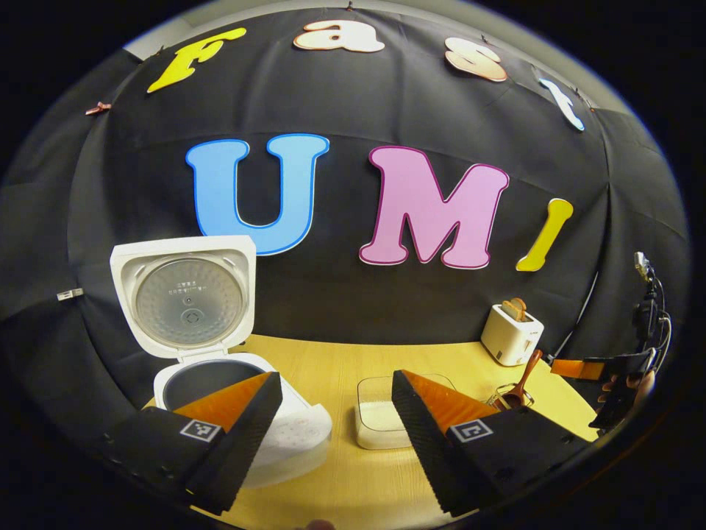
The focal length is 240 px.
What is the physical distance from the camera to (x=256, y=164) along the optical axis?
17.34 inches

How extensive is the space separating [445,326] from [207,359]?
65.9 cm

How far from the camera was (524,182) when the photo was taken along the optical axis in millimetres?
481

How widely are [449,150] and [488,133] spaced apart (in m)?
0.14

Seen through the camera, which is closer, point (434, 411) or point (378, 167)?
point (434, 411)

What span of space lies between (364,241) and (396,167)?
0.20 meters

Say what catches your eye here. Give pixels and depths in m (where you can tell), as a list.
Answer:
- wooden spoon [532, 364]
- bench [323, 368]: 0.593 m
- upright lid [187, 299]: 0.312 m
- rice container [375, 420]: 0.395 m
- open rice cooker [295, 434]: 0.202 m
- toaster [512, 335]: 0.563 m

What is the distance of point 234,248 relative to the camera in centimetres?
33.5

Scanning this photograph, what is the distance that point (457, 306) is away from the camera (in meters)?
0.65

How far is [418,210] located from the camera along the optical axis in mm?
507

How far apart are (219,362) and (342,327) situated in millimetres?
386

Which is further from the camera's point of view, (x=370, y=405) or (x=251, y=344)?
(x=251, y=344)

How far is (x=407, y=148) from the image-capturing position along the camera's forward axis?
44.3 cm

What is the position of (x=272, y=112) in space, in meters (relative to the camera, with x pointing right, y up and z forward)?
(-0.167, 0.380, 0.394)

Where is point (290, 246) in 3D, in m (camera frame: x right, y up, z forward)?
(-0.142, 0.048, 0.524)

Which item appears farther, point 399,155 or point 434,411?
point 399,155

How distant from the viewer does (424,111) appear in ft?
1.34

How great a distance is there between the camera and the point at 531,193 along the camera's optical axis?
0.49 meters
